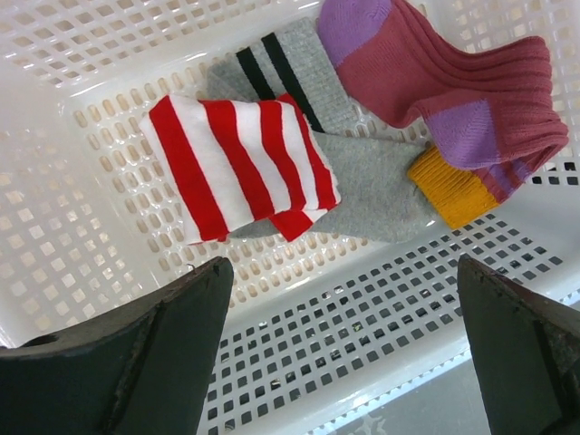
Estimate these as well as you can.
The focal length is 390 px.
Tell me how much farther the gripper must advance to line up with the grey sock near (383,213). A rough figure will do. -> 12 cm
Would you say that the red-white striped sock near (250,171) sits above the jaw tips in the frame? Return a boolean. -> true
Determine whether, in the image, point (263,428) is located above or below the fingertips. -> below
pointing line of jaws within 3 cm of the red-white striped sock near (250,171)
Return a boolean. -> false
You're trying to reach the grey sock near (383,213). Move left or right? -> right
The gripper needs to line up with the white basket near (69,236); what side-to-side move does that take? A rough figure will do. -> left 16 cm
